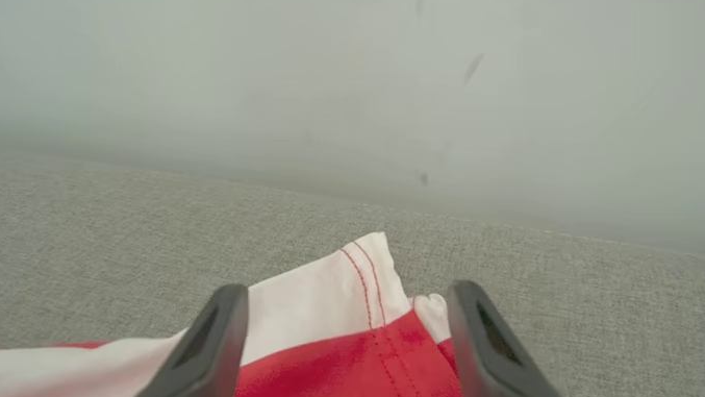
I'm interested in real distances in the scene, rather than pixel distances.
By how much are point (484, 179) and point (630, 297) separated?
209 mm

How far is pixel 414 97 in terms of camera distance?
341 mm

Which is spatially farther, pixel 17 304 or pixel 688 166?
pixel 688 166

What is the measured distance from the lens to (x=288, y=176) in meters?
0.419

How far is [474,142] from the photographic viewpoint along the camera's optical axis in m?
0.344

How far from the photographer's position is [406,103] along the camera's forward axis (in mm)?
346

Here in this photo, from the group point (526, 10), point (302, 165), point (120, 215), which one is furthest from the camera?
point (302, 165)

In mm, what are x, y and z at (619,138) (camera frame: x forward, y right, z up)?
(309, 159, 36)

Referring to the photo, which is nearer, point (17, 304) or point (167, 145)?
point (17, 304)

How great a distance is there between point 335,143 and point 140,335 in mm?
242

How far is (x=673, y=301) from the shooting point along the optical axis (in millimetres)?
155

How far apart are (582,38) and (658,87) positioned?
5.0cm

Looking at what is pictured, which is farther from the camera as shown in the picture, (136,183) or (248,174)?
(248,174)

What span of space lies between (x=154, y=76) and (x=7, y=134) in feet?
0.707

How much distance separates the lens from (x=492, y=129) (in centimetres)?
33.5

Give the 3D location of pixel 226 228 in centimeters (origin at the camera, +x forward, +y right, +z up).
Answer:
(20.2, -4.9, -1.2)

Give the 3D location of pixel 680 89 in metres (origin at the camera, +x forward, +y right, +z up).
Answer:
(0.282, 0.177, 0.059)

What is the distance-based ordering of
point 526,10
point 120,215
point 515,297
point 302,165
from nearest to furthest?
point 515,297
point 120,215
point 526,10
point 302,165

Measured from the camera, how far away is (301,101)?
1.225ft

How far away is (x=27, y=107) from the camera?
0.476 m

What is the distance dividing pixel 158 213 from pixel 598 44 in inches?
9.41

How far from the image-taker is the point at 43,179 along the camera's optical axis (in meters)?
0.255

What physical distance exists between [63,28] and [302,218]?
0.314 m
